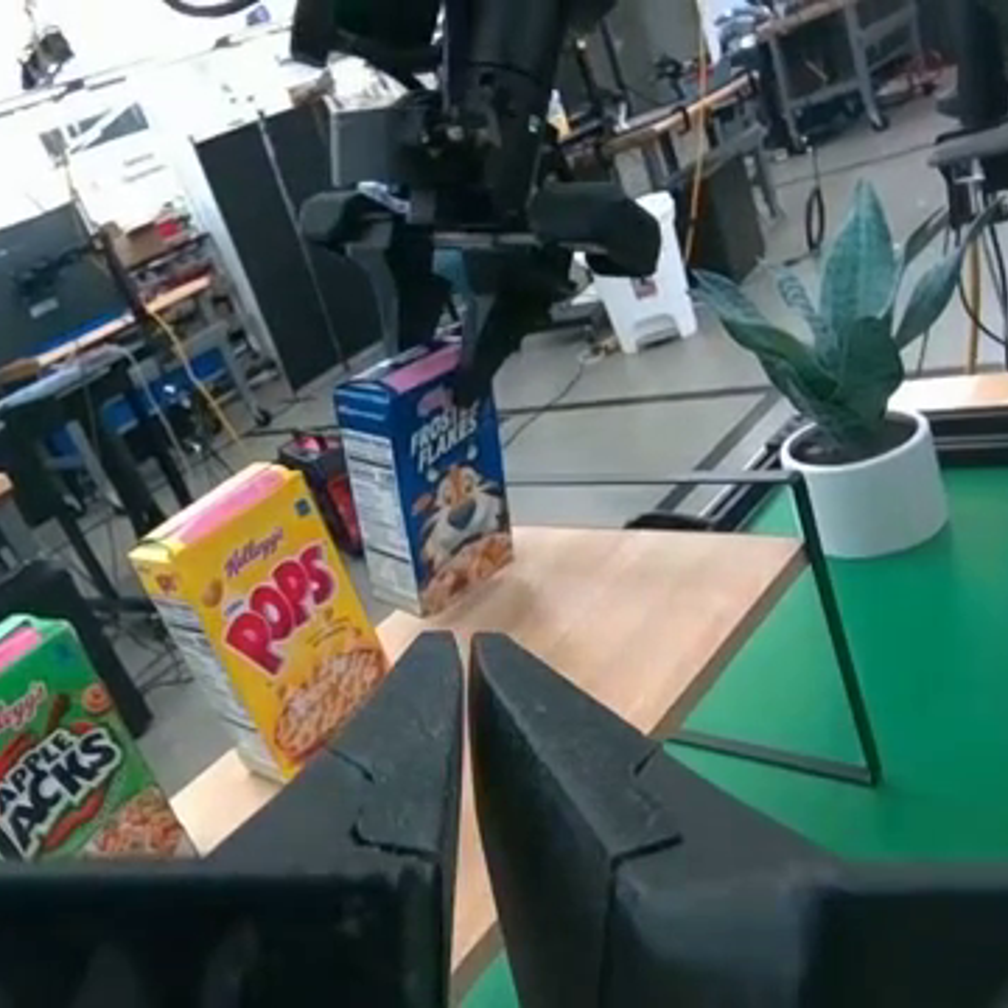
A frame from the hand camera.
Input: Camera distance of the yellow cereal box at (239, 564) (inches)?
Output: 14.9
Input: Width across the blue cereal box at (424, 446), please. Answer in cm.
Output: 7.9
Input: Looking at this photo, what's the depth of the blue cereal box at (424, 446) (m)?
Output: 0.443
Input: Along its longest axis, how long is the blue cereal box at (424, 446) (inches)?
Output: 5.2
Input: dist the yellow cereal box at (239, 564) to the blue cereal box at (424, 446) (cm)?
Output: 11.6
